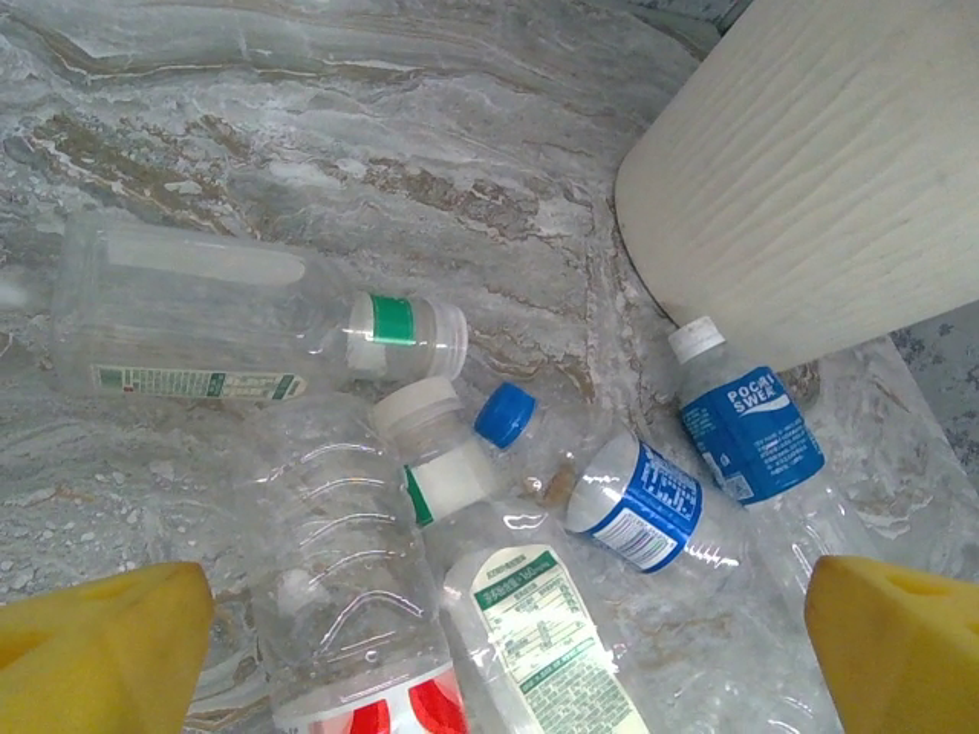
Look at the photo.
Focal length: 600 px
The width across the bottle at 161,312 works out to 2.6in.
The physical length of the bottle at 161,312 comes to roughly 6.3in.
The bottle at 161,312 has a depth from the camera of 8.6in.
